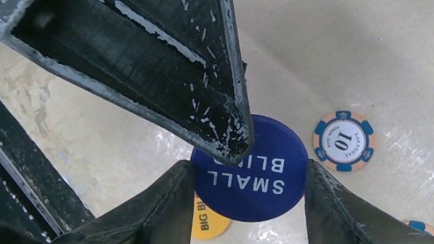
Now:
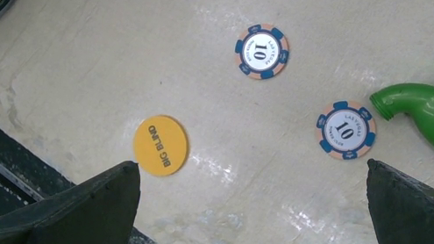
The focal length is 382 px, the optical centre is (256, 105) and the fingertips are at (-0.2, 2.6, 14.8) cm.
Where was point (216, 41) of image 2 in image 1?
[294, 113]
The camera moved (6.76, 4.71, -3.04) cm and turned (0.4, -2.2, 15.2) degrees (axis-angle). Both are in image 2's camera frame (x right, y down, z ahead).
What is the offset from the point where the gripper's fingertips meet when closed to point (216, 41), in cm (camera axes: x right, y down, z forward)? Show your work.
In image 1: (294, 113)
Lens distortion: small
Corrected for the turn = (294, 113) rotated by (-0.4, 2.2, -15.2) degrees = (310, 103)
Shift in x = 310 - 216 = 94 px
Pixels from centre = 310 - 256 = 54 px
Depth = (focal length * move right - pixels from centre * move ahead) / shift = (382 * 6.76 - 54 * (-3.04)) / 94 = (2582.32 - (-164.16)) / 94 = 2746.48 / 94 = 29.2 cm
Right of the camera = (x - centre x) * depth / focal length = (216 - 256) * 29.2 / 382 = -3.1 cm
Down from the camera = (y - centre y) * depth / focal length = (41 - 105) * 29.2 / 382 = -4.9 cm
From the fingertips = (right, down, depth) - fingertips = (-3.1, -4.9, 29.2) - (-0.2, 2.6, 14.8) = (-2.9, -7.5, 14.4) cm
Would the fingertips close on that exact spot? no
